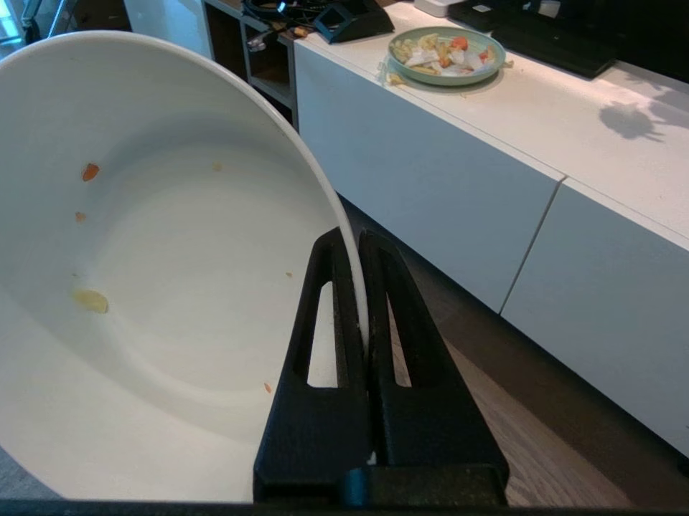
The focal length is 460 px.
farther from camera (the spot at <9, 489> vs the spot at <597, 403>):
the spot at <597, 403>
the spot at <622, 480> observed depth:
753 mm
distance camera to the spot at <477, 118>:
705 mm
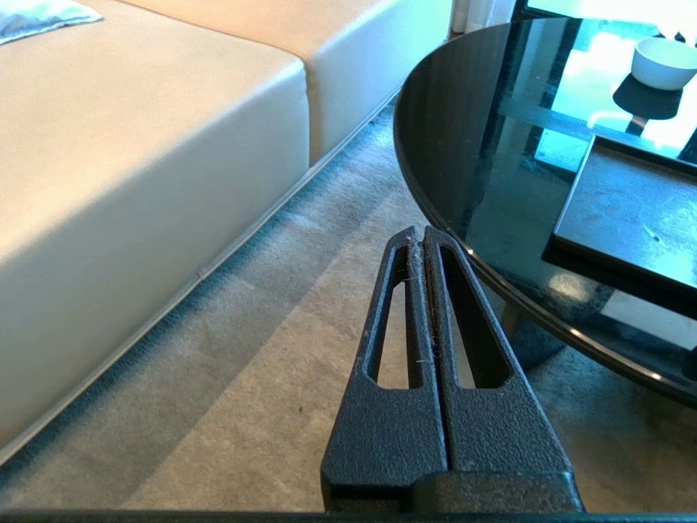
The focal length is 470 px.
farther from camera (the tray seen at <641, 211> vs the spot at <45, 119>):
the spot at <45, 119>
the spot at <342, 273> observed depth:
1097 mm
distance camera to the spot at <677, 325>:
446 mm
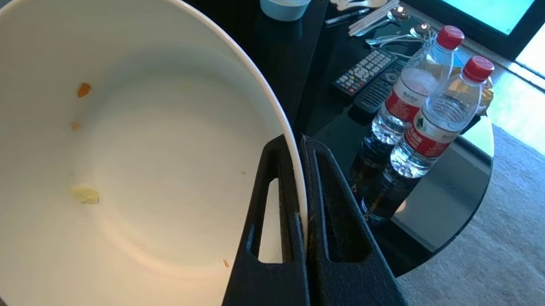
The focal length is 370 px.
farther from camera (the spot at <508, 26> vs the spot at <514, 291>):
the spot at <508, 26>
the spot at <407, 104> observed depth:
571 mm
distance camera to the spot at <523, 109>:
1529 mm
